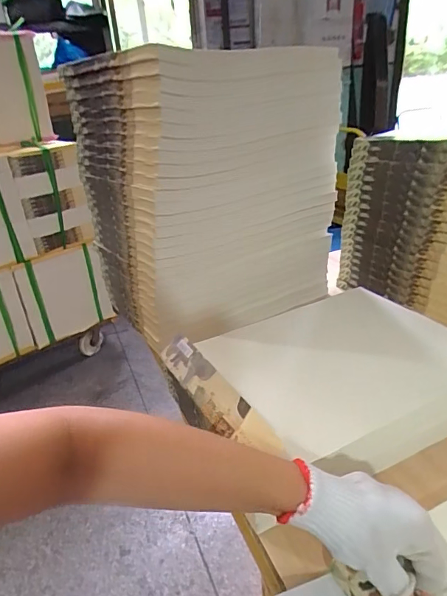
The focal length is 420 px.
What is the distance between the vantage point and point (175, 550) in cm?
123.2

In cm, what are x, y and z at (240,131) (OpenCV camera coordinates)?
(2.4, -23.5, 60.8)

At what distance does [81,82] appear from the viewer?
2.081 ft

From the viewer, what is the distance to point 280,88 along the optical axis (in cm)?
64.9

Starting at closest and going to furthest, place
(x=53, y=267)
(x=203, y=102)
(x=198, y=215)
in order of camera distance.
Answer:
1. (x=203, y=102)
2. (x=198, y=215)
3. (x=53, y=267)

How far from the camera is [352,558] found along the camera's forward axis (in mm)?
308

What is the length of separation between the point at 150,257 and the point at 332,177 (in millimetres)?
371

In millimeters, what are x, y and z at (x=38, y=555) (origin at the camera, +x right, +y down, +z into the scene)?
(-556, 774, 1238)

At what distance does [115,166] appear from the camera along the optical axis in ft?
2.088

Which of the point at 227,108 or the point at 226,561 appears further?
the point at 226,561

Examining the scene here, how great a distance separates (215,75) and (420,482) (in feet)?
1.776

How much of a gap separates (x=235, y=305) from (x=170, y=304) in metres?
0.134

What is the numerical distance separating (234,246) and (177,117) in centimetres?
22.6

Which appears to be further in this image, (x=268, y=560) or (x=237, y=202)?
(x=237, y=202)

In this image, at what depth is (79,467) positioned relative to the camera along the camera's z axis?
0.323 meters

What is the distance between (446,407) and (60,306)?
1809 mm

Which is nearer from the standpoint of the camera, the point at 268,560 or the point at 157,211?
the point at 268,560

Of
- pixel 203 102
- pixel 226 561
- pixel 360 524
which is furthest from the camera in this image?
pixel 226 561

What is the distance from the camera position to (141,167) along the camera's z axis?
1.906ft

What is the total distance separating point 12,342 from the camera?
1.794m

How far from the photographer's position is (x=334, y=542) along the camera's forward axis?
308mm

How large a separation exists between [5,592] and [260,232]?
123.0 cm

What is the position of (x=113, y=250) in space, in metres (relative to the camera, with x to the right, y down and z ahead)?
(-0.194, -0.085, 0.752)
